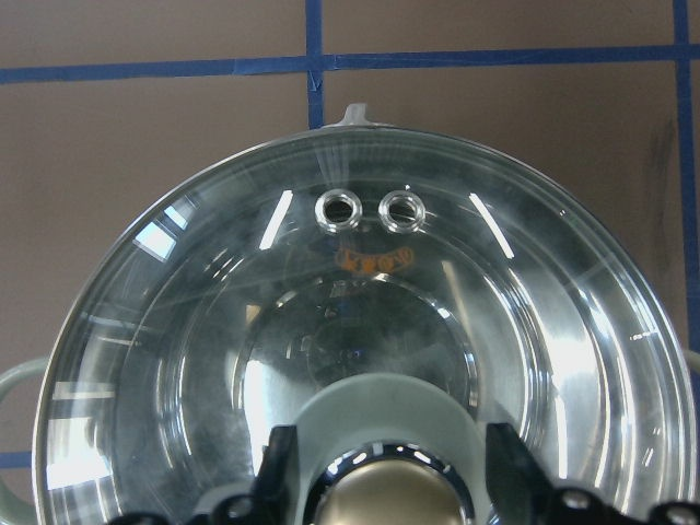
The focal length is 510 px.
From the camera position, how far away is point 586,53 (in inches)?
12.98

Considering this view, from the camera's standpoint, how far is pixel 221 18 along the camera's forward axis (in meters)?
0.320

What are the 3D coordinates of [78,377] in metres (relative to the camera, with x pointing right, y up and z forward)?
(-0.102, -0.044, 0.185)

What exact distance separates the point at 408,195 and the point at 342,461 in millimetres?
109

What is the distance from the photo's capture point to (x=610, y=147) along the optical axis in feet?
1.083

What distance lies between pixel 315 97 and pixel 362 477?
250 mm

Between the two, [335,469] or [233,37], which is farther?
[233,37]

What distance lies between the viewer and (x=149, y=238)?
18.9 centimetres

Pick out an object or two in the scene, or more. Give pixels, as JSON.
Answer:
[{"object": "lid", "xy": [197, 328]}]

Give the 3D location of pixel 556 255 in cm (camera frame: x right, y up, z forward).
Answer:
(7.9, 0.2, 20.0)

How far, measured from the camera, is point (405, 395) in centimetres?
15.7

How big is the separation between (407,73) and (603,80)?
12.9cm

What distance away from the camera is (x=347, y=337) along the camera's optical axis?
23.1cm

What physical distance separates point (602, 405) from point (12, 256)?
0.338 metres

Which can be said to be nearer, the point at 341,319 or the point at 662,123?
the point at 341,319

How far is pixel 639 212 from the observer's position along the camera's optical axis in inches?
13.03

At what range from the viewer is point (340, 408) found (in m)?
0.156
